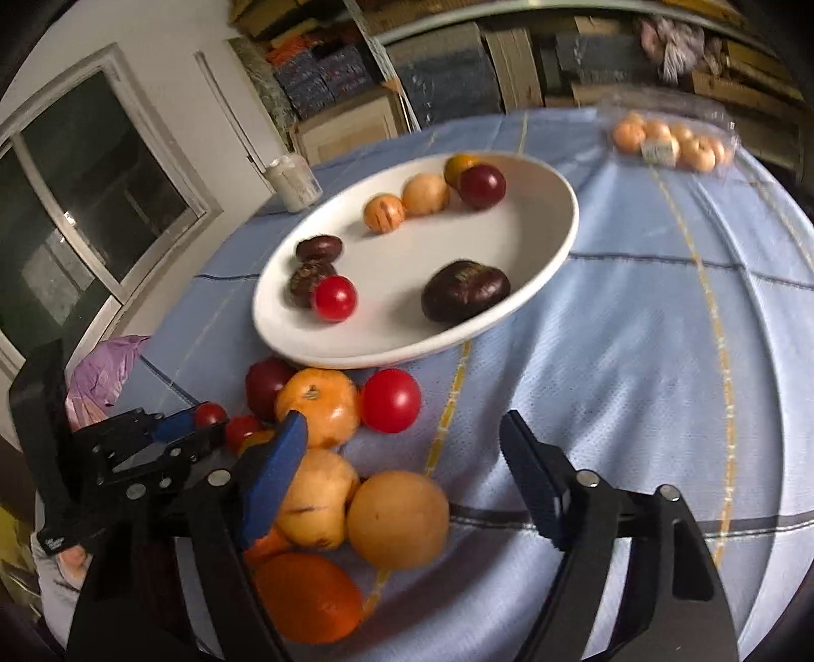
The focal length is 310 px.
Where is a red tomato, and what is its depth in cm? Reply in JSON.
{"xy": [390, 400], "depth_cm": 14.1}
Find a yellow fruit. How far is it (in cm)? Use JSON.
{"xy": [397, 520], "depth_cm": 10.1}
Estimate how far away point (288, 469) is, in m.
0.092
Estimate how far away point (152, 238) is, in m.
1.007
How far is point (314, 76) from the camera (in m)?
1.096
